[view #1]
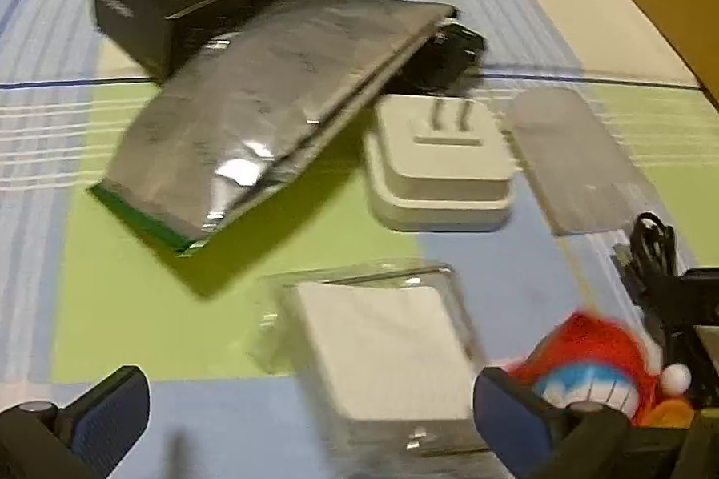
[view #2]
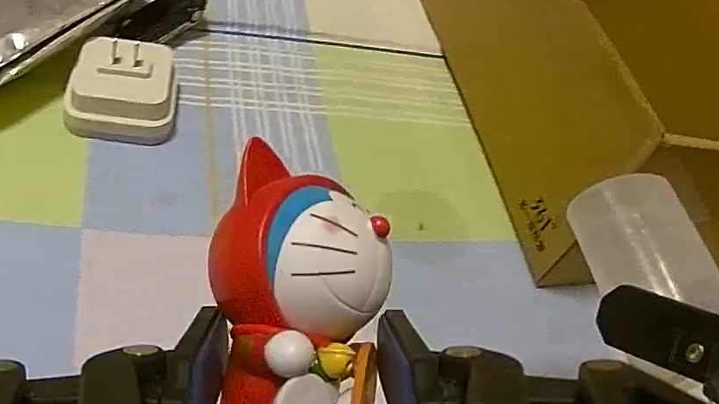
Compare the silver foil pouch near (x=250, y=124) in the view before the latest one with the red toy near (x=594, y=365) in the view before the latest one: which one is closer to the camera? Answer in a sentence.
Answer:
I'd say the red toy.
